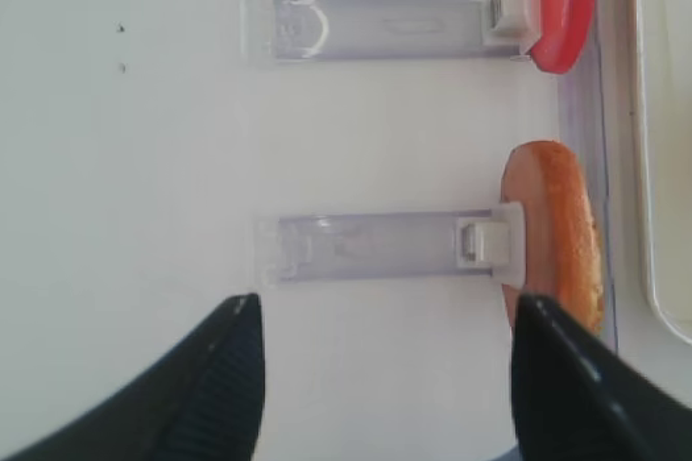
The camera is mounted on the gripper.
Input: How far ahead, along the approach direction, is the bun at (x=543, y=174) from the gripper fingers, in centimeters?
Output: 13.7 cm
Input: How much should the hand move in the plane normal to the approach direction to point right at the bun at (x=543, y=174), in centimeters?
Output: 6.4 cm right / 2.5 cm down
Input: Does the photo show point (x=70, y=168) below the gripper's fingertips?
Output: no
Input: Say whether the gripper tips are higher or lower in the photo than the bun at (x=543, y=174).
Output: lower
